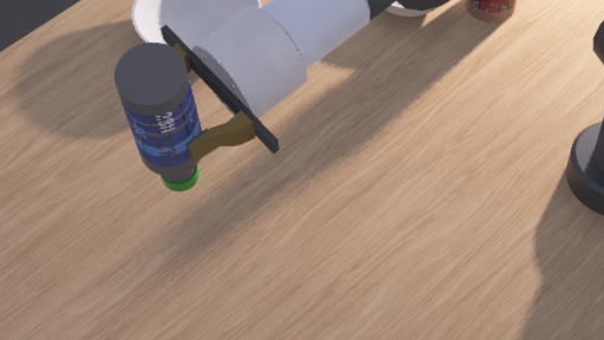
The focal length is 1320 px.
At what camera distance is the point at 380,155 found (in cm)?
126.4

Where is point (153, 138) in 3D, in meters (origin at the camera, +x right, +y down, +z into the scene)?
(-0.104, -0.022, 0.926)

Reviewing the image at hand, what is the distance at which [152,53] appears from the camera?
0.899 meters

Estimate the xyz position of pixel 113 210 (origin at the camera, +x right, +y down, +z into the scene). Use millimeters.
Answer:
(-174, 38, 1216)

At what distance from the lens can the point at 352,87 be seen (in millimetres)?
1320

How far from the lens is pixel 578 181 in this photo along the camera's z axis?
1215 millimetres

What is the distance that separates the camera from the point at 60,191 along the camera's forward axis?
1.229 metres

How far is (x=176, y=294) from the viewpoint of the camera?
1.158 meters

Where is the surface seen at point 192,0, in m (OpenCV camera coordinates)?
(-0.115, -0.178, 1.383)

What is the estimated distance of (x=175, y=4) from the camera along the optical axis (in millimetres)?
1378

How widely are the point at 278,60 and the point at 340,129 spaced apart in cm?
33.7

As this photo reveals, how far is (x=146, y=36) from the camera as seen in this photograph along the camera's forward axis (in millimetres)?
1333

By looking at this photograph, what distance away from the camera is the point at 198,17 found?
4.515ft
